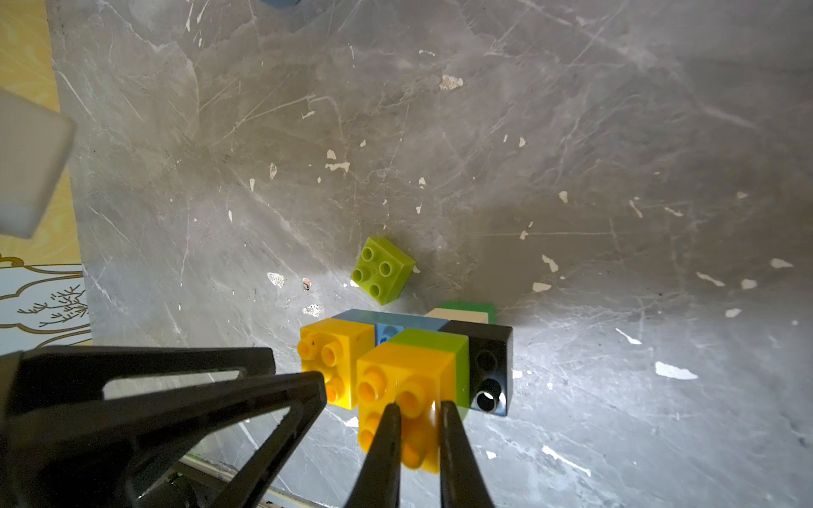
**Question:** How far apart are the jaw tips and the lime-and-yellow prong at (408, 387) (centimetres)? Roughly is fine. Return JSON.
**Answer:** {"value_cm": 2}

